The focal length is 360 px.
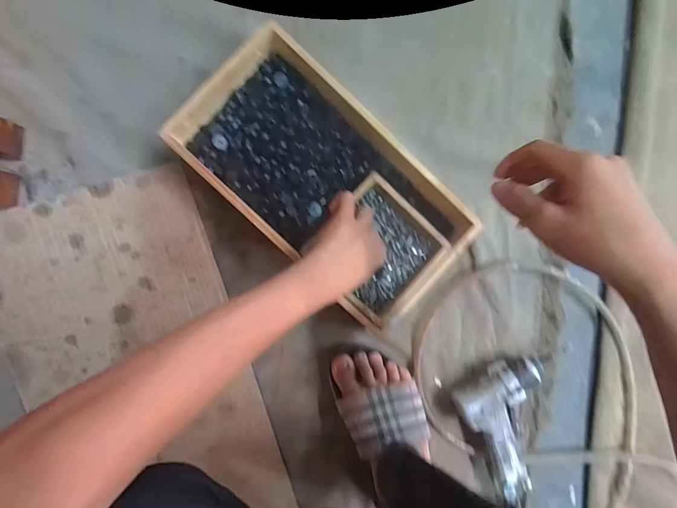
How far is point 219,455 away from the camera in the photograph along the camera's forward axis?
0.497m

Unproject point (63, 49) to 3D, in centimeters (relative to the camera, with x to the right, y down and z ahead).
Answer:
(-37.5, -28.0, 48.7)

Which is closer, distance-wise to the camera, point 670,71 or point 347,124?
point 347,124

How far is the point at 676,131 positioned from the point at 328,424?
0.701 m

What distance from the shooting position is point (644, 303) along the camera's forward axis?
225 millimetres

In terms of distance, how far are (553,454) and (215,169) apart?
64.4 centimetres

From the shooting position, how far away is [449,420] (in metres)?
0.523

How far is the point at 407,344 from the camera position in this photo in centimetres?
51.7

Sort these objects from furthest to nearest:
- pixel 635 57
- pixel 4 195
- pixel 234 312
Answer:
1. pixel 635 57
2. pixel 4 195
3. pixel 234 312

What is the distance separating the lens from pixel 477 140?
1.722ft

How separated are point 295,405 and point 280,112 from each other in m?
0.404

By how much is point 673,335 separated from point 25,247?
2.193ft

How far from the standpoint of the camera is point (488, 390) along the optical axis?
0.486 metres

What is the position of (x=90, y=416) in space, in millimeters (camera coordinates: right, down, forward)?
(-130, 85, 187)

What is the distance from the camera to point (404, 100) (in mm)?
526

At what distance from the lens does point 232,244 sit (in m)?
0.498

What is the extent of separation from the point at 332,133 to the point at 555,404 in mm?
520

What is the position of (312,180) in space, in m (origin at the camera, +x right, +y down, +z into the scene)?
(-0.036, -0.100, 0.483)

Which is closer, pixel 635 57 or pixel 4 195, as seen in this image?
pixel 4 195

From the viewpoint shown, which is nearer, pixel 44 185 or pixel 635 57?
pixel 44 185

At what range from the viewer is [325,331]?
52.3cm

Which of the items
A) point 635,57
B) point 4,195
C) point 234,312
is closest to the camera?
point 234,312

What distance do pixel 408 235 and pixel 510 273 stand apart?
18.2cm
